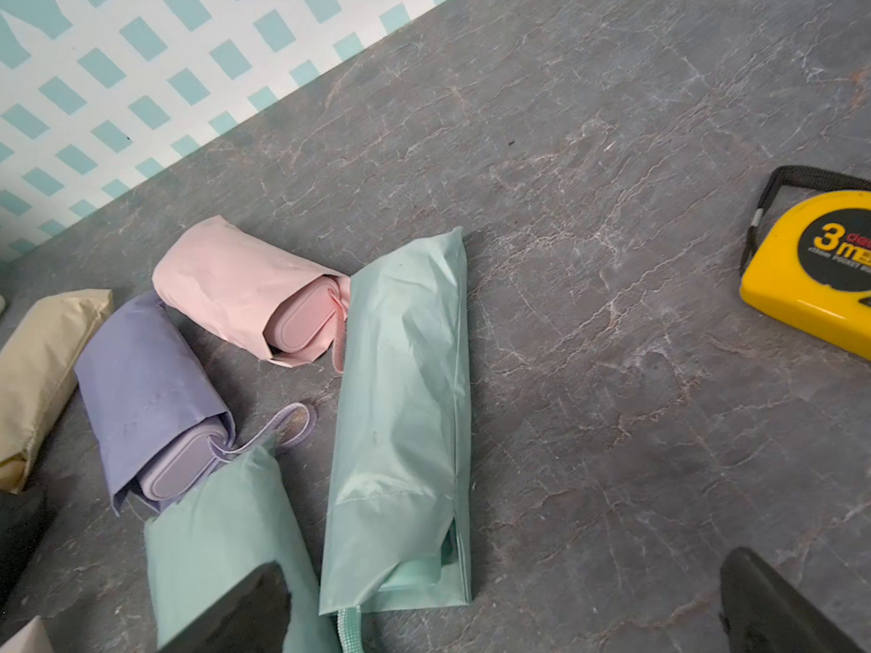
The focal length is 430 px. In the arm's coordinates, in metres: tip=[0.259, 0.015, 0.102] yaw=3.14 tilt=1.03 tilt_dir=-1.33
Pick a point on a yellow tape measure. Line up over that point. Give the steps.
Yellow tape measure: pixel (852, 262)
Where the gripper would land: (583, 605)
Error right in the picture ~ 0.119 m
Error up in the picture ~ 0.106 m
Picture right, in the arm's axes = (cos(yaw), sin(yaw)) = (cos(3.14), sin(3.14)) = (-1.000, 0.002)
Picture up, in the arm's axes = (-sin(yaw), cos(yaw)) = (-0.002, -1.000)
Move = error right * picture right + error up * picture up = 0.119 * (-1.000, 0.002) + 0.106 * (-0.002, -1.000) = (-0.119, -0.106) m
New position = tip + move = (0.259, 0.015) + (-0.119, -0.106) = (0.140, -0.091) m
Distance to move = sqrt((-0.119)**2 + (-0.106)**2) = 0.159 m
Lined up before moving (within 0.02 m)? 0.159 >= 0.02, so no
